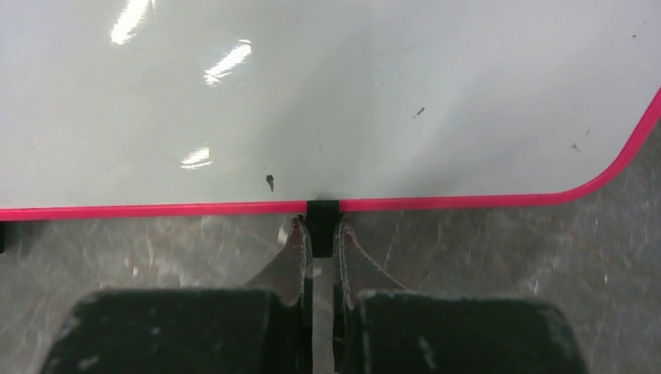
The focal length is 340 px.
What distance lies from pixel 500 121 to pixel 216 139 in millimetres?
108

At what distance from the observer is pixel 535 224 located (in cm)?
17.3

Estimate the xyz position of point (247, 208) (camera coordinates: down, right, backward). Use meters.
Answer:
(0.008, -0.034, -0.139)

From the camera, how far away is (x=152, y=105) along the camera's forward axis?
4.76 inches

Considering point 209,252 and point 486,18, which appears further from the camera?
point 209,252

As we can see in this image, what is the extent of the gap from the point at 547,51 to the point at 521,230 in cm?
9.2

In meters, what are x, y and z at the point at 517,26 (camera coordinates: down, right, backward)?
(-0.055, 0.064, -0.113)

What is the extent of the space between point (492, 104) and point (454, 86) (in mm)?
17

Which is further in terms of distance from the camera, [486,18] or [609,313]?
[609,313]

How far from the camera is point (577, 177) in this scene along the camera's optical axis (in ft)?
0.462

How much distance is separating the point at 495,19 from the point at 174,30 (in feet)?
0.351

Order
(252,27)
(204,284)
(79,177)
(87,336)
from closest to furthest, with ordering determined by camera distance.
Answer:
(87,336) < (252,27) < (79,177) < (204,284)

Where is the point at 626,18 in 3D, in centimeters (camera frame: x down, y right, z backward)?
(-5.8, 10.1, -11.4)

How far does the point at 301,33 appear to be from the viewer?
0.368ft

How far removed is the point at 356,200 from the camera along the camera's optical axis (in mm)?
140

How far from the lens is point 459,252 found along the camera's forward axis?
170 mm

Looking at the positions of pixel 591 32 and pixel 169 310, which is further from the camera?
pixel 591 32

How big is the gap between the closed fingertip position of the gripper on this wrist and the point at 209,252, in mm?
61

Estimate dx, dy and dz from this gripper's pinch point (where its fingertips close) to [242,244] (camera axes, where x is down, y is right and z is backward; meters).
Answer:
(0.011, -0.041, -0.017)

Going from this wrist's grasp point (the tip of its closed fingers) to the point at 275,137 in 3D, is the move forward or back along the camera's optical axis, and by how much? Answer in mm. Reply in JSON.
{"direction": "back", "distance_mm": 22}

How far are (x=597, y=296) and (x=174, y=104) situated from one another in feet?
0.716

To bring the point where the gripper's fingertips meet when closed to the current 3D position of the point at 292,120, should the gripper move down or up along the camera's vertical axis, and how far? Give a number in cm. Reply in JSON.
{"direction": "up", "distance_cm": 4.2}

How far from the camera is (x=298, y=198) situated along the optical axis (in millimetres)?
139

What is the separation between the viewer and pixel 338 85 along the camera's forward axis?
0.393 ft

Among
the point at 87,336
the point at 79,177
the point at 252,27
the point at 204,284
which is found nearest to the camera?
the point at 87,336

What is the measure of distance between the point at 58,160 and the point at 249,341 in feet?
0.456

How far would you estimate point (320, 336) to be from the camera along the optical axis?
65 millimetres
